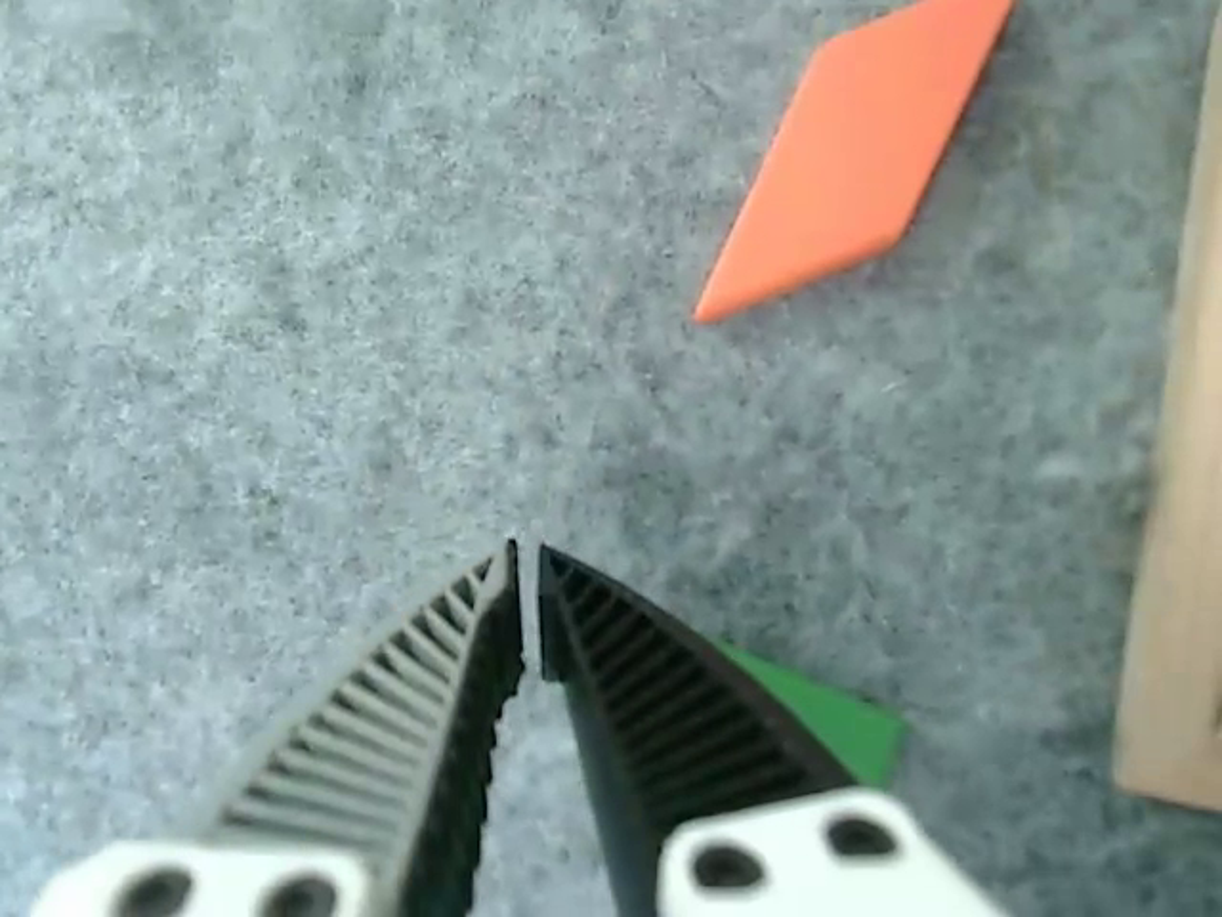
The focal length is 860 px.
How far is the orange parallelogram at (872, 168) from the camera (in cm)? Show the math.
True size ≈ 2.5 cm
Edges: (780, 124), (924, 194)
Apparent size = √((924 - 780)² + (194 - 124)²) = 160 px
Depth = focal length · true size / apparent size = 860 · 2.5 / 160 = 13.4 cm
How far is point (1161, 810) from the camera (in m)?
0.13
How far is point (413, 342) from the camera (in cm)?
15.5
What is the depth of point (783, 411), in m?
0.14
